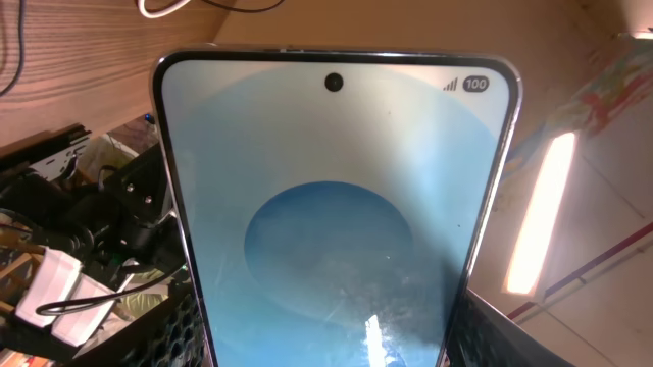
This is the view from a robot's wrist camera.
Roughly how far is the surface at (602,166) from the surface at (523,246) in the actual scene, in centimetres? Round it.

107 centimetres

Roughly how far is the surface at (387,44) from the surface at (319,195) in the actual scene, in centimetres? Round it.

81 centimetres

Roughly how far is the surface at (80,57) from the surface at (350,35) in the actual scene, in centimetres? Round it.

56 centimetres

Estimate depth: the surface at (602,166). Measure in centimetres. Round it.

224 centimetres

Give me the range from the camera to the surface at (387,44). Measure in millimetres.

792 millimetres

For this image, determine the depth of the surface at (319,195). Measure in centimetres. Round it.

7 centimetres

